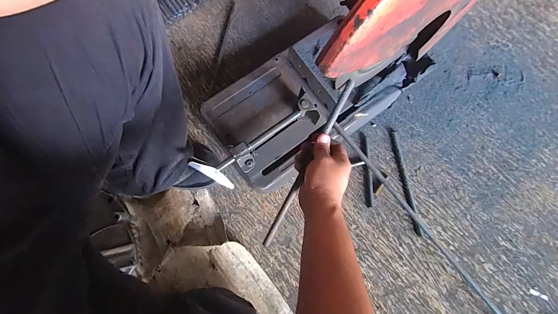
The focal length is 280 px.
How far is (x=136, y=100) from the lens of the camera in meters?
0.37

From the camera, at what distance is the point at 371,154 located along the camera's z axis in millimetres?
695

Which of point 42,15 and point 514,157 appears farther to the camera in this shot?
point 514,157

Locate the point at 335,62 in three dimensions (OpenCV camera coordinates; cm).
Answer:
(5.7, -9.6, 28.3)

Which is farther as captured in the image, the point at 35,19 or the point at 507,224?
the point at 507,224

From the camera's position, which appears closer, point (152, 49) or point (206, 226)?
point (152, 49)

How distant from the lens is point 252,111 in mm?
650

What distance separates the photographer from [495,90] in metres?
0.74

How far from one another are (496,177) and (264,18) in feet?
2.42

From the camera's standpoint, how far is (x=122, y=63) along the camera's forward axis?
1.073ft

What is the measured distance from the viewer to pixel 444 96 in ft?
2.41

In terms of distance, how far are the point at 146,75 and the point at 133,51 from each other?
40 mm

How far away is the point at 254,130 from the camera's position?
0.63m

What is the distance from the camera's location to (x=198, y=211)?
0.65 meters

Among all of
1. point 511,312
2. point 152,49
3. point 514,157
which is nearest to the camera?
point 152,49

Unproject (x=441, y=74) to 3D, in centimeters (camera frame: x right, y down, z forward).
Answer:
(44.2, -22.3, 74.8)

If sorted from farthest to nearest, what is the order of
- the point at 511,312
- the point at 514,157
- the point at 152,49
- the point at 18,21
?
the point at 514,157 > the point at 511,312 > the point at 152,49 > the point at 18,21

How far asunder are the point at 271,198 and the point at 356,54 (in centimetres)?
44.9

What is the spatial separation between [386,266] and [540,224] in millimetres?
386

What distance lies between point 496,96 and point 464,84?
0.290 ft

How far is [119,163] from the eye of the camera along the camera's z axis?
0.52 m

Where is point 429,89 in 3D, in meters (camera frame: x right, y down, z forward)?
(0.402, -0.180, 0.738)

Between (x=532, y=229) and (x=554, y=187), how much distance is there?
0.413 ft
